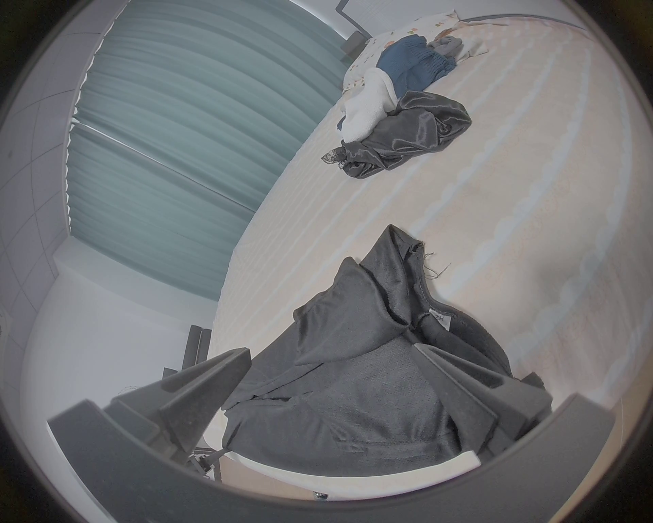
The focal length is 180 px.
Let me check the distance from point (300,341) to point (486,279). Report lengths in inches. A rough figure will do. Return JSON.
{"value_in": 9}
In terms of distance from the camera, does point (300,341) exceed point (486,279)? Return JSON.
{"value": true}
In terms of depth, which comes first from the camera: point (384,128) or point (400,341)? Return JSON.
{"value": "point (400,341)"}
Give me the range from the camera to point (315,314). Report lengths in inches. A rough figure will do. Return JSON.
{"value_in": 9}
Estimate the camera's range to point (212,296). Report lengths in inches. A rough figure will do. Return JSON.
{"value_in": 91}
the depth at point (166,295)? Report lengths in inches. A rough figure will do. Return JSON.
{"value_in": 73}
